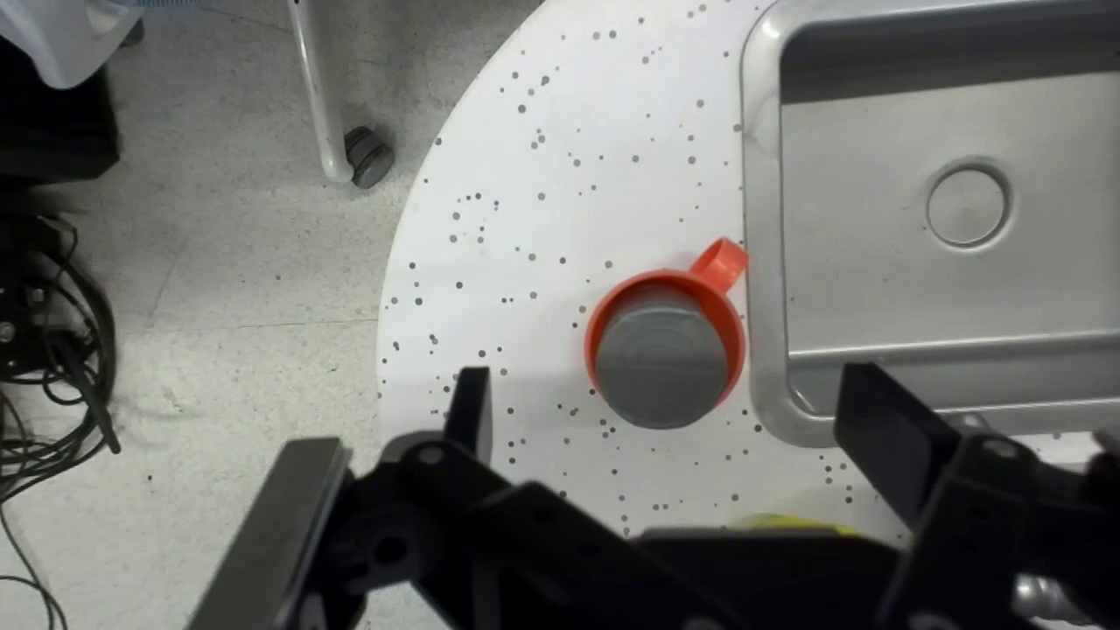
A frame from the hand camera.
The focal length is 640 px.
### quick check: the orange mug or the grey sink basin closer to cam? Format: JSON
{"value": "orange mug"}

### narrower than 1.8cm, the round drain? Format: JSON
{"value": false}

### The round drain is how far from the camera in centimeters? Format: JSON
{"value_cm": 31.5}

